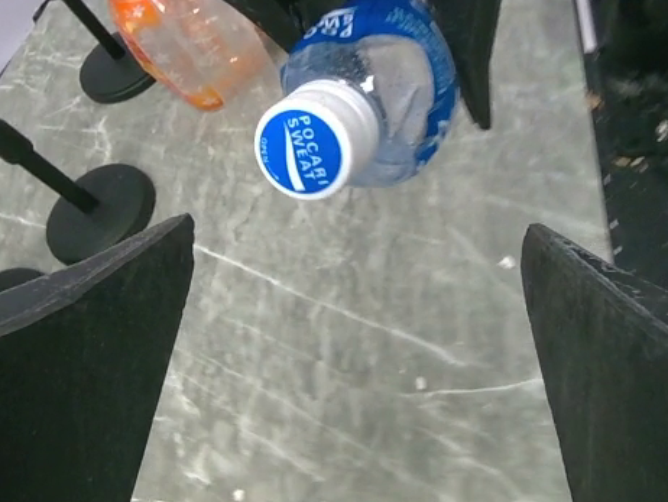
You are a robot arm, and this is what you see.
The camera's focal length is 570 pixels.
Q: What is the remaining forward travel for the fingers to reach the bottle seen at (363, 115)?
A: 3.4 cm
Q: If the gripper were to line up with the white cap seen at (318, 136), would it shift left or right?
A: Left
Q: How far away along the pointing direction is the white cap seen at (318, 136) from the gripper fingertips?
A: 2.3 cm
